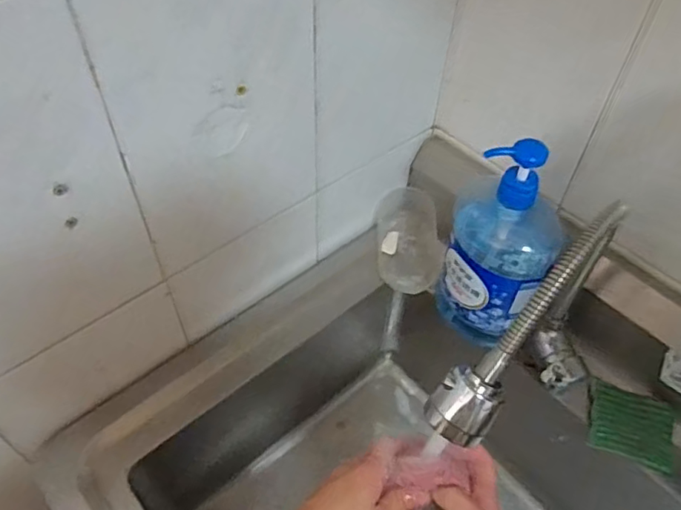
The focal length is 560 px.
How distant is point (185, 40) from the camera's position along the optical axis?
42.9 cm

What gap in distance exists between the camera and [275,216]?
62.5 cm

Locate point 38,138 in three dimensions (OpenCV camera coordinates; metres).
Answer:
(-0.209, -0.081, 0.389)

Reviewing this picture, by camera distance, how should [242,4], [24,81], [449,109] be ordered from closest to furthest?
[24,81] → [242,4] → [449,109]

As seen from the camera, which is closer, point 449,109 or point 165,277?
point 165,277

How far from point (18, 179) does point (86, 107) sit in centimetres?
6.9

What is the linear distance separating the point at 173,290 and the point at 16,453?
0.235m

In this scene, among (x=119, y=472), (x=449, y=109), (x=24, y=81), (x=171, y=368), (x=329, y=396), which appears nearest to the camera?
(x=24, y=81)

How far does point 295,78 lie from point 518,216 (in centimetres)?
25.8

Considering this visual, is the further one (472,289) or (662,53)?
(472,289)

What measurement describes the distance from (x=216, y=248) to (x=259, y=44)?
0.704ft

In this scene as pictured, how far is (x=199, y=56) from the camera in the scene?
1.460 feet

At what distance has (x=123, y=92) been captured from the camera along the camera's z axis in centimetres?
41.7

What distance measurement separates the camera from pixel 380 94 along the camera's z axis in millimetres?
636

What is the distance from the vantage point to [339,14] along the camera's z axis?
1.704 feet

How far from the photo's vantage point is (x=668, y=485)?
1.967ft

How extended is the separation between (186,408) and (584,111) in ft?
1.721

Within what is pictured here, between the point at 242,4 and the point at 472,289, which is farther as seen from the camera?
the point at 472,289

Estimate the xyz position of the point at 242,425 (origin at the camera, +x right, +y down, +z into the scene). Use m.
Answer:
(-0.123, 0.214, 0.704)

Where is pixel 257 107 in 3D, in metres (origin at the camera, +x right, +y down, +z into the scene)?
(-0.076, -0.135, 0.515)

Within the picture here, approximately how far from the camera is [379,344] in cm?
84.4

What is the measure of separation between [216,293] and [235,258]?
0.160 ft

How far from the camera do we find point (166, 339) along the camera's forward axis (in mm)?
628
